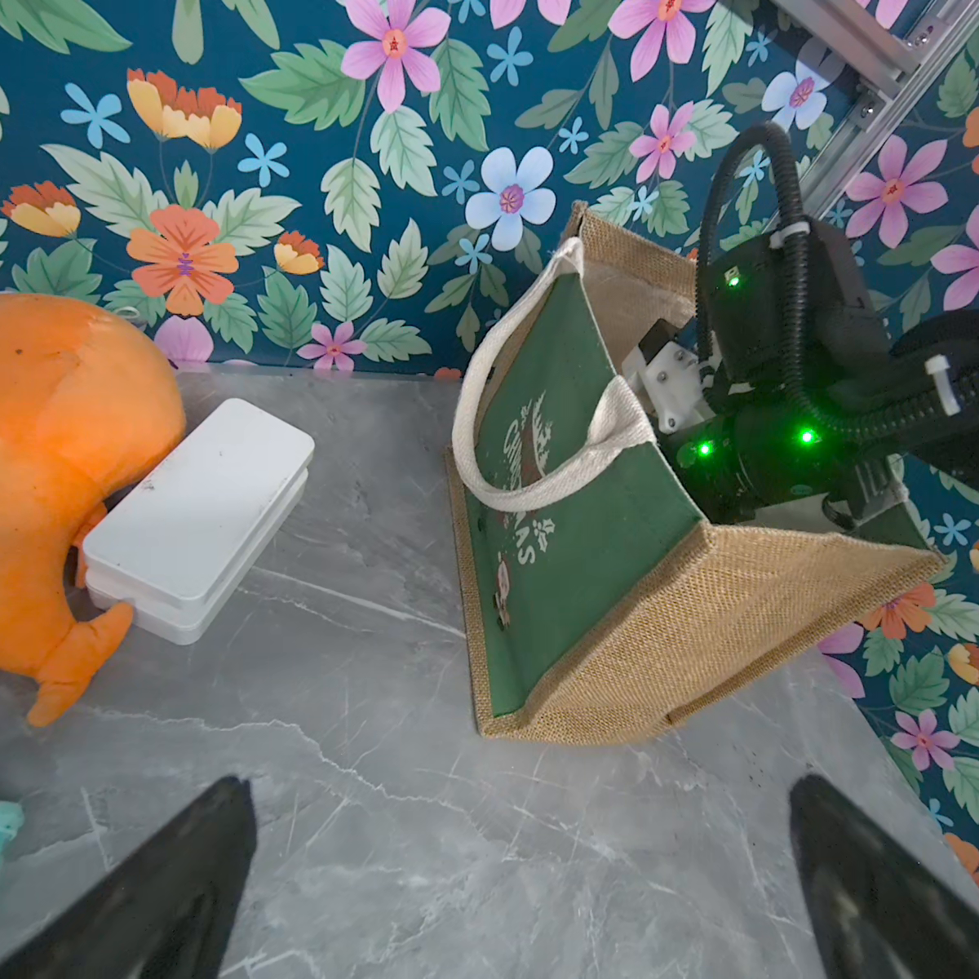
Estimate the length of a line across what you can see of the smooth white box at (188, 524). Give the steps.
Real size ≈ 13.7 cm
Opposite edges: (131, 603), (269, 413)
Size in the image = √((269 − 131)² + (603 − 413)²) = 235 px
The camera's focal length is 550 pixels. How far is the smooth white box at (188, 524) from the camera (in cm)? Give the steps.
Distance from the camera = focal length × real size / size in the image = 550 × 13.7 / 235 = 32.1 cm
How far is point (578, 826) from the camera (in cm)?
37.3
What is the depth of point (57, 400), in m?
0.290
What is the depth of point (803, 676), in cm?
57.2
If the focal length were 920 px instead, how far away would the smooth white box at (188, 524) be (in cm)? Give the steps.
Distance from the camera = focal length × real size / size in the image = 920 × 13.7 / 235 = 53.6 cm
